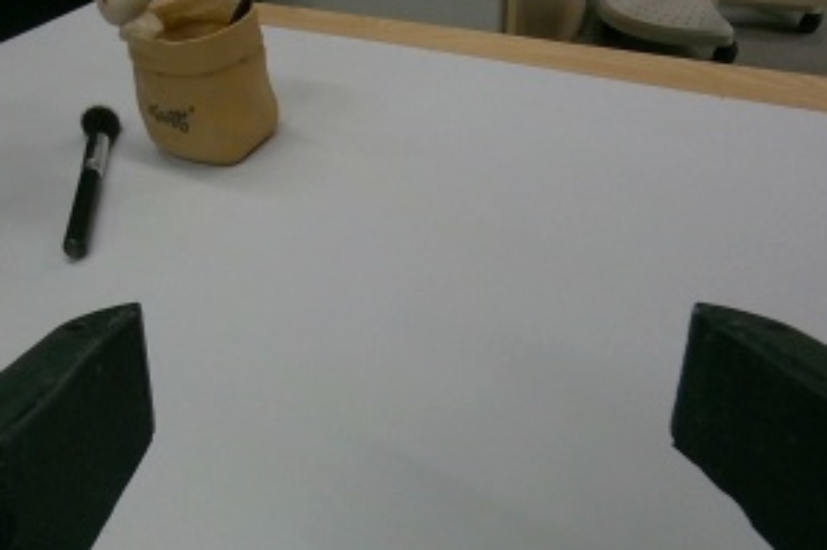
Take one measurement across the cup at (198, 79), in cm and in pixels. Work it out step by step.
Actual size ≈ 7.6 cm
Edges: (138, 93), (265, 65)
Size in the image = sqrt((265 - 138)^2 + (93 - 65)^2) = 130 px
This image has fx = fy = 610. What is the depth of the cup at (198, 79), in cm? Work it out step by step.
Depth = focal length * actual size / size in the image = 610 * 7.6 / 130 = 35.7 cm
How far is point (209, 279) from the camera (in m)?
0.291
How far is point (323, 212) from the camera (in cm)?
32.1
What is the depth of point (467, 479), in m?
0.202
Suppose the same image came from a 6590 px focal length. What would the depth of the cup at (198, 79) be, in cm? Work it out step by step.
Depth = focal length * actual size / size in the image = 6590 * 7.6 / 130 = 385.3 cm
